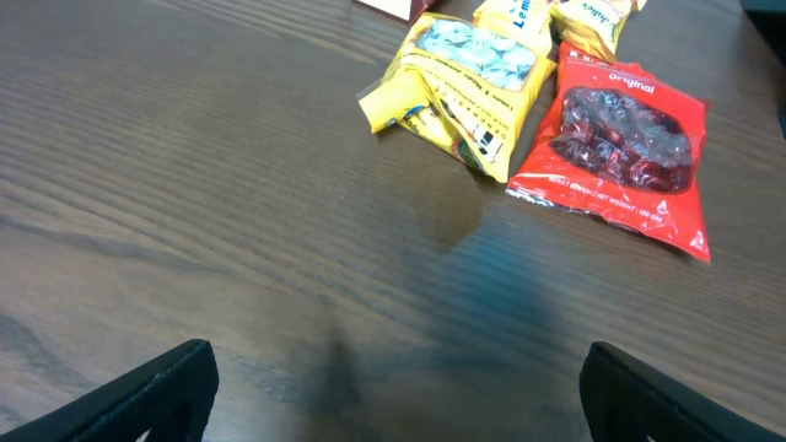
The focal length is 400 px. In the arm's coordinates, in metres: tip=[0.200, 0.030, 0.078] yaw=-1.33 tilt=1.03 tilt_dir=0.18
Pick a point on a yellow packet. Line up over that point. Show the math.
Yellow packet: at (482, 66)
Where the gripper would land: (368, 411)
Error right in the image ≈ 0.061 m
Error up in the image ≈ 0.197 m
Image right, in the arm's axes = (cos(yaw), sin(yaw)) = (cos(-1.33), sin(-1.33)) = (0.238, -0.971)
Image up, in the arm's axes = (-sin(yaw), cos(yaw)) = (0.971, 0.238)
Move = error right · image right + error up · image up = 0.061 · (0.238, -0.971) + 0.197 · (0.971, 0.238) = (0.206, -0.012) m
Target = tip + move = (0.200, 0.030) + (0.206, -0.012) = (0.406, 0.018) m
Distance to move = √(0.206² + (-0.012)²) = 0.206 m
Lined up to begin with (within 0.02 m)? 0.206 ≥ 0.02, so no
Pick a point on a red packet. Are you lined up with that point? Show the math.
Red packet: at (609, 166)
Where the gripper would land: (368, 411)
Error right in the image ≈ 0.130 m
Error up in the image ≈ 0.128 m
Image right, in the arm's axes = (cos(yaw), sin(yaw)) = (cos(-1.33), sin(-1.33)) = (0.238, -0.971)
Image up, in the arm's axes = (-sin(yaw), cos(yaw)) = (0.971, 0.238)
Move = error right · image right + error up · image up = 0.130 · (0.238, -0.971) + 0.128 · (0.971, 0.238) = (0.155, -0.096) m
Target = tip + move = (0.200, 0.030) + (0.155, -0.096) = (0.355, -0.066) m
Distance to move = √(0.155² + (-0.096)²) = 0.182 m
Lined up (within 0.02 m)? 0.182 ≥ 0.02, so no
